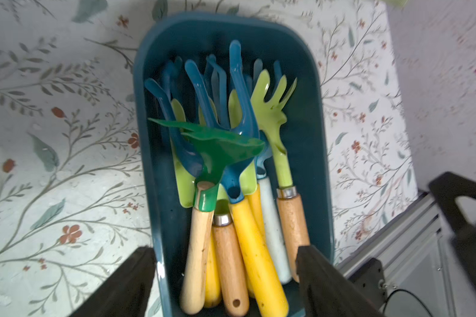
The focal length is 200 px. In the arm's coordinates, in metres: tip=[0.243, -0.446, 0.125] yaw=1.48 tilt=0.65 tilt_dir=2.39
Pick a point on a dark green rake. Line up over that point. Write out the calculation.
Dark green rake: pixel (221, 144)
Where the gripper would land: (194, 215)
Error right in the picture ≈ 0.015 m
Error up in the picture ≈ 0.051 m
Picture right, in the arm's axes = (cos(yaw), sin(yaw)) = (cos(1.48), sin(1.48)) = (0.091, 0.996)
Picture up, in the arm's axes = (-sin(yaw), cos(yaw)) = (-0.996, 0.091)
Move = error right · picture right + error up · picture up = 0.015 · (0.091, 0.996) + 0.051 · (-0.996, 0.091) = (-0.049, 0.020) m
Target = tip + move = (0.243, -0.446) + (-0.049, 0.020) = (0.194, -0.426) m
Length of the move = √((-0.049)² + 0.020²) = 0.053 m
Lined up already (within 0.02 m)? 0.053 ≥ 0.02, so no
